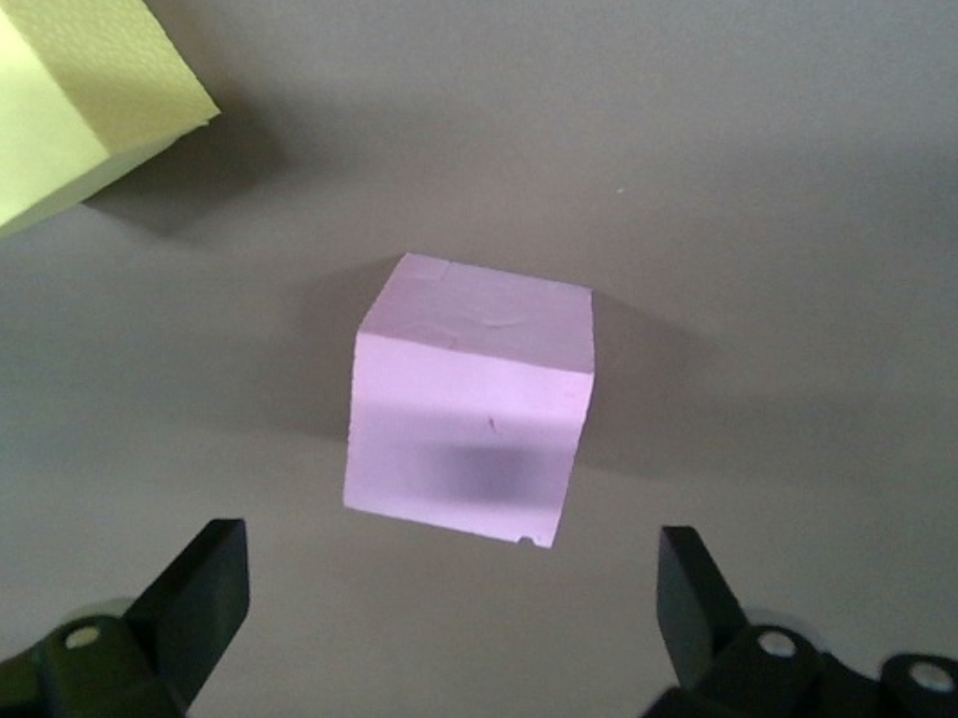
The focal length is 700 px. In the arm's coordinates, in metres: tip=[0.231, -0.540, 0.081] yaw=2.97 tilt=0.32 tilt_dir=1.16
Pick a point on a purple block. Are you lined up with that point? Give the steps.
Purple block: at (475, 356)
Going straight down, the gripper lands at: (467, 485)
Error right in the picture: about 0.003 m
Error up in the picture: about 0.039 m
Picture right, in the arm's axes = (cos(yaw), sin(yaw)) = (cos(2.97), sin(2.97)) = (-0.985, 0.171)
Picture up, in the arm's axes = (-sin(yaw), cos(yaw)) = (-0.171, -0.985)
Move = error right * picture right + error up * picture up = 0.003 * (-0.985, 0.171) + 0.039 * (-0.171, -0.985) = (-0.010, -0.038) m
Goal = tip + move = (0.231, -0.540) + (-0.010, -0.038) = (0.221, -0.578) m
Length of the move = sqrt((-0.010)^2 + (-0.038)^2) = 0.039 m
Lined up (within 0.02 m)? 0.039 >= 0.02, so no
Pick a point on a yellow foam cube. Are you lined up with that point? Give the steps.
Yellow foam cube: at (53, 85)
Going straight down, the gripper lands at: (467, 485)
Error right in the picture: about -0.090 m
Error up in the picture: about 0.106 m
Picture right, in the arm's axes = (cos(yaw), sin(yaw)) = (cos(2.97), sin(2.97)) = (-0.985, 0.171)
Picture up, in the arm's axes = (-sin(yaw), cos(yaw)) = (-0.171, -0.985)
Move = error right * picture right + error up * picture up = -0.090 * (-0.985, 0.171) + 0.106 * (-0.171, -0.985) = (0.071, -0.120) m
Goal = tip + move = (0.231, -0.540) + (0.071, -0.120) = (0.302, -0.660) m
Length of the move = sqrt(0.071^2 + (-0.120)^2) = 0.139 m
Lined up (within 0.02 m)? 0.139 >= 0.02, so no
